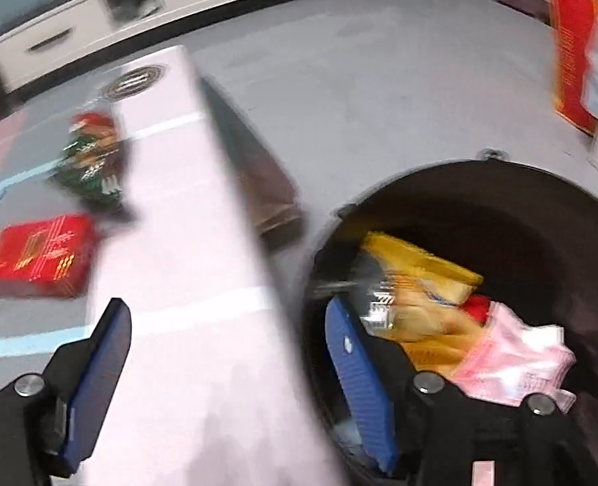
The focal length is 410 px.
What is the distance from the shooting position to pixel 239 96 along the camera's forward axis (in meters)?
1.209

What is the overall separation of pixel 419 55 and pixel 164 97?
43.47 inches

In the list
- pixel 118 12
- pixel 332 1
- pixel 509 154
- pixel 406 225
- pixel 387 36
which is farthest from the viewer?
pixel 332 1

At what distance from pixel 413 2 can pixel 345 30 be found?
1.443ft

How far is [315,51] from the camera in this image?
1.338 metres

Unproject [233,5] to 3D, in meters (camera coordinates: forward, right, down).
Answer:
(1.684, -0.279, -1.127)

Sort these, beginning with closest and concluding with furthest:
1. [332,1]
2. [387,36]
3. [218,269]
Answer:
[218,269], [387,36], [332,1]

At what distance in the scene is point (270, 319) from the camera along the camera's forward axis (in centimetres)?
21.6

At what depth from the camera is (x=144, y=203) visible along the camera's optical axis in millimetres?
291

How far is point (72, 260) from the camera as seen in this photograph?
233 mm

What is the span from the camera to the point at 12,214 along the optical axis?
0.307 meters

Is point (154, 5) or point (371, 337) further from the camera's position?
point (154, 5)

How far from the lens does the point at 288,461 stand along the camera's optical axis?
16.6 centimetres

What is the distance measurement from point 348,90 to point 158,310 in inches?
41.37

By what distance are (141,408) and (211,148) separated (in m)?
0.215

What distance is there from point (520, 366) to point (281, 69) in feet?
4.099

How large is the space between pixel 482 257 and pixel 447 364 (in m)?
0.088

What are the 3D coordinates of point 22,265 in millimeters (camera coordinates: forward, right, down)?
(235, -190, 20)

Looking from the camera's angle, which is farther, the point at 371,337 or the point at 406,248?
the point at 406,248

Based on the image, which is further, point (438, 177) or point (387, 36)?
point (387, 36)

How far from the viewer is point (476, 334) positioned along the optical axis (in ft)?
0.851

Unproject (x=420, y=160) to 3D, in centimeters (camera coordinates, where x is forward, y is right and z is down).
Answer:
(89.8, 28.4, -18.2)

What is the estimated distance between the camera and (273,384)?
0.192m
